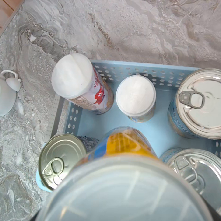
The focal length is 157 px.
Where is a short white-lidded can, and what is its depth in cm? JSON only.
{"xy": [136, 95], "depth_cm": 25.5}
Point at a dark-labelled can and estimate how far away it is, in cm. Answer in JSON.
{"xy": [59, 159], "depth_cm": 22.1}
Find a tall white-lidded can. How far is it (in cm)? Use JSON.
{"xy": [73, 77], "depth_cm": 23.3}
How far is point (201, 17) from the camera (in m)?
0.352
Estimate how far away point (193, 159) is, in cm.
19.1
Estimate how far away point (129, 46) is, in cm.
36.8
